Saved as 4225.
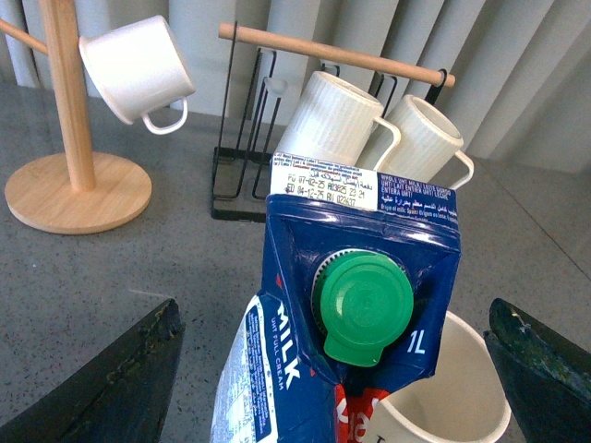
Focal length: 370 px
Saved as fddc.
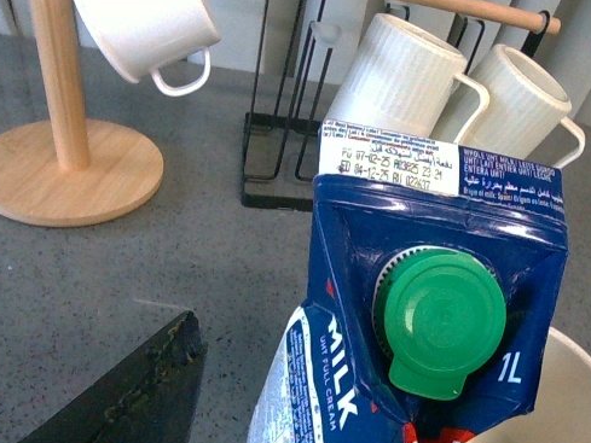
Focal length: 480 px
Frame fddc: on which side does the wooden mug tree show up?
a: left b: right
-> a
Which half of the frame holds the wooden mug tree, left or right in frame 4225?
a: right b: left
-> b
